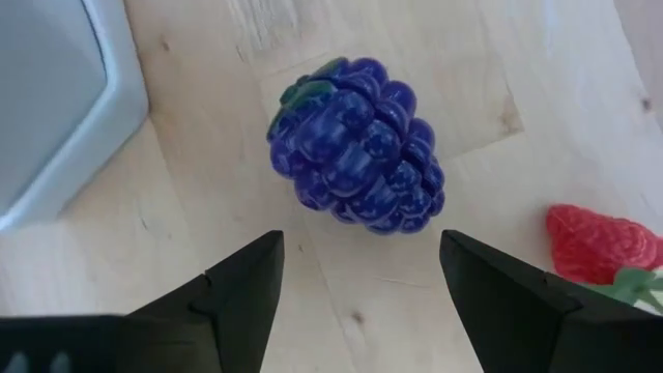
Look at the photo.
1. How broad is the dark purple toy berry, in centimeters?
4.7 centimeters
2. If I drew a straight line from the red strawberry at (602, 244) to the dark purple toy berry at (353, 144), how long would it be, in centimeters?
8.5 centimeters
